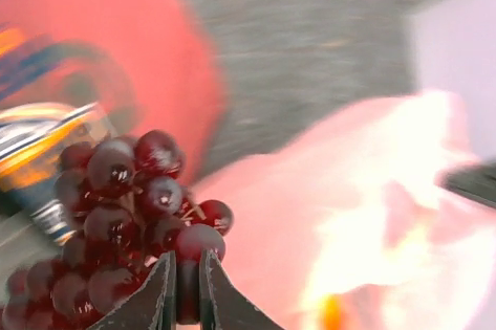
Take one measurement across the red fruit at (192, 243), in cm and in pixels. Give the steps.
True size: about 1.9 cm
Edge pixels: (175, 243), (223, 243)
Apparent size = 223 - 175 = 48 px
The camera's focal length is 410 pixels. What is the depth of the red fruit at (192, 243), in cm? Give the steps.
Depth = focal length * true size / apparent size = 410 * 1.9 / 48 = 16.2 cm
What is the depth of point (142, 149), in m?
0.195
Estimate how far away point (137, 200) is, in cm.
19.1
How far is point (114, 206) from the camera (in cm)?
19.1
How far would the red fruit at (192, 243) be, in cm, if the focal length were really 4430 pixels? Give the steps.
Depth = focal length * true size / apparent size = 4430 * 1.9 / 48 = 175.4 cm
